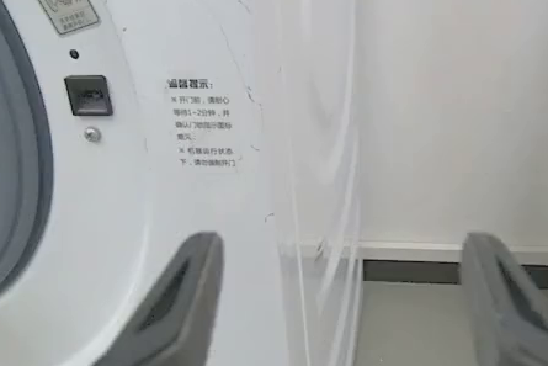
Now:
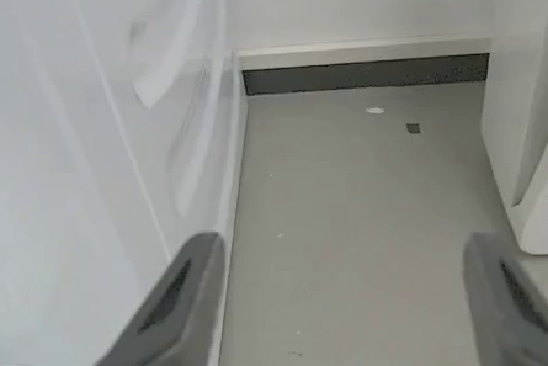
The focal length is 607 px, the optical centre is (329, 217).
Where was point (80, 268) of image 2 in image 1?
out of view
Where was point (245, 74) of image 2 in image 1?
[366, 262]
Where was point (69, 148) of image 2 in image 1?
[282, 354]
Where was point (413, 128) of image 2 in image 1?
hidden
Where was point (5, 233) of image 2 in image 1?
out of view
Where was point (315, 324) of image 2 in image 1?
out of view
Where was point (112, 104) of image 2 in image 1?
[305, 316]
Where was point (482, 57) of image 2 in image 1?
out of view
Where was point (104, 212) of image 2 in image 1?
out of view
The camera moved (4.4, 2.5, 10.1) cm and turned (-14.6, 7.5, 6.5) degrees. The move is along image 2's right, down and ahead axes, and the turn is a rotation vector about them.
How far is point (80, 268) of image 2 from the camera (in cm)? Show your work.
In image 1: out of view, so can't triangulate
Estimated depth ≈ 33.6 cm
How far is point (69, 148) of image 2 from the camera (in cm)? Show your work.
In image 1: (282, 354)
Lens distortion: small
With the camera's turn undone = (282, 354) rotated by (14.6, -7.5, -6.5) degrees = (210, 207)
Parallax in x = 210 − 69 = 141 px
Pixels from centre = 210 − 329 = -119 px
Depth = (focal length × move right − pixels from centre × move ahead) / parallax = (607 × 4.4 − (-119) × 10.1) / 141 = (2670.8 − (-1201.9)) / 141 = 3872.7 / 141 = 27.5 cm
